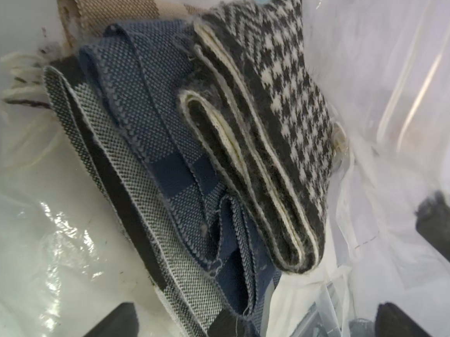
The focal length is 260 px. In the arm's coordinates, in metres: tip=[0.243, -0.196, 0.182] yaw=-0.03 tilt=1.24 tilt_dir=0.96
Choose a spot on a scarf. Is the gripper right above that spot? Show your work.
Scarf: at (280, 114)
Where the gripper would land: (53, 309)
Gap right in the picture ~ 0.053 m
Gap up in the picture ~ 0.124 m
Picture right, in the arm's axes = (cos(yaw), sin(yaw)) = (cos(-0.03), sin(-0.03)) = (1.000, -0.030)
Picture up, in the arm's axes = (-sin(yaw), cos(yaw)) = (0.030, 1.000)
Move = gap right * picture right + gap up * picture up = 0.053 * (1.000, -0.030) + 0.124 * (0.030, 1.000) = (0.057, 0.122) m
Target = tip + move = (0.243, -0.196) + (0.057, 0.122) = (0.300, -0.074) m
Distance to move = sqrt(0.057**2 + 0.122**2) = 0.135 m
Lined up (within 0.02 m)? 0.135 >= 0.02, so no
